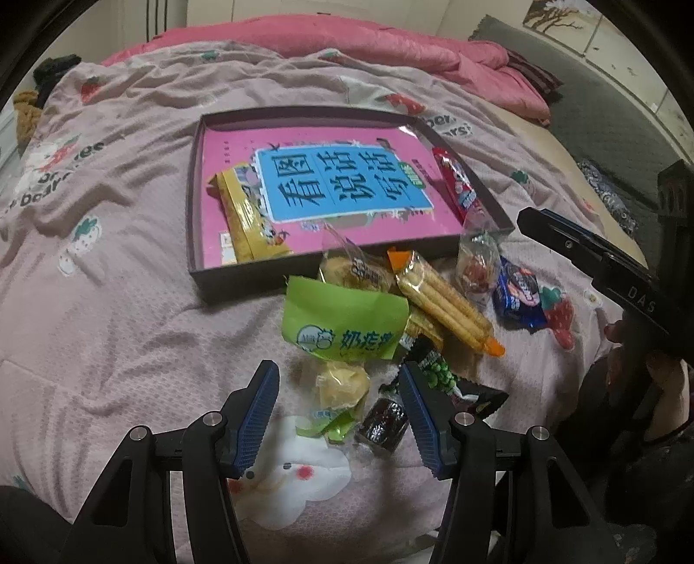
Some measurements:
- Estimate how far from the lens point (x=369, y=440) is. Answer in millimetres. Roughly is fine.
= 140
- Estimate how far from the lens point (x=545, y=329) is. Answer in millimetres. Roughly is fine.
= 203
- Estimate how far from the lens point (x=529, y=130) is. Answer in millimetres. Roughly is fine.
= 710
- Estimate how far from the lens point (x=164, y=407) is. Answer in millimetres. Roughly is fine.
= 123
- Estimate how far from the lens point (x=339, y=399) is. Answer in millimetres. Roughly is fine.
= 133
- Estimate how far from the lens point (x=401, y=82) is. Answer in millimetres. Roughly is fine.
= 413
